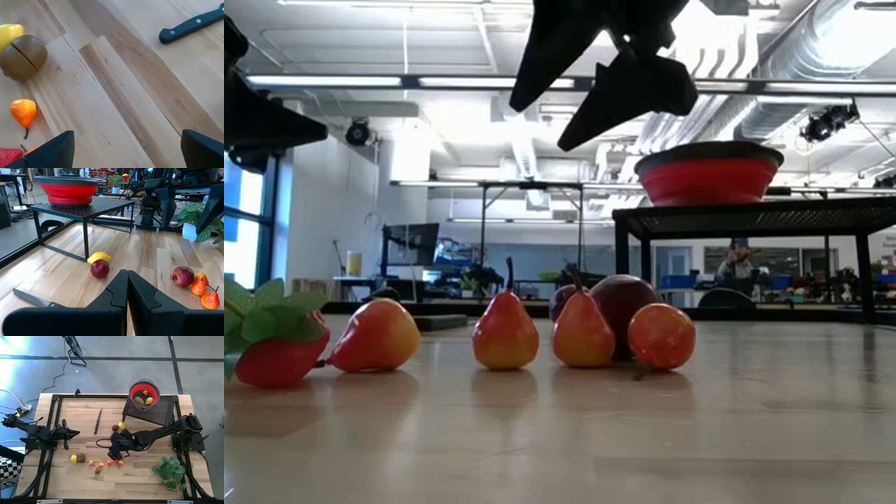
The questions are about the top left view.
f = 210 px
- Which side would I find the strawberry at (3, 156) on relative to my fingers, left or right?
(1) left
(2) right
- (1)
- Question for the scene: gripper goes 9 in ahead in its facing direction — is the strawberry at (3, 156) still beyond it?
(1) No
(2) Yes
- (1)
